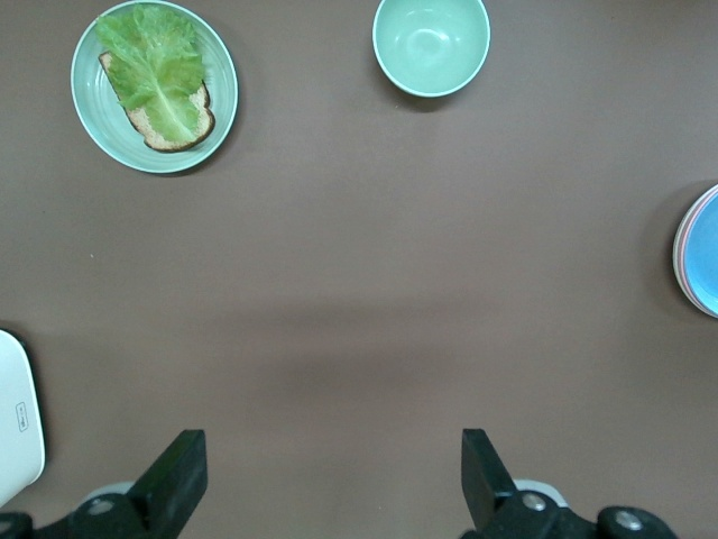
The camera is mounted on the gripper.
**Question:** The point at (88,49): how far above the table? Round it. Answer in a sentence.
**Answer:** It's 0.02 m up.

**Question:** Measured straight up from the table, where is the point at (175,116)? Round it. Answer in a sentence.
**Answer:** It's 0.04 m up.

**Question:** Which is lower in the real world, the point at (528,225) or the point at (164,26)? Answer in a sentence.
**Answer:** It's the point at (528,225).

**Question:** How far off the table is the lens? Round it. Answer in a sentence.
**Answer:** The camera is at 0.58 m.

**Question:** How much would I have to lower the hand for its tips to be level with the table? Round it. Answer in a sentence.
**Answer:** I'd estimate 0.43 m.

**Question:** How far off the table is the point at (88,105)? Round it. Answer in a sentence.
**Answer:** Its height is 0.02 m.

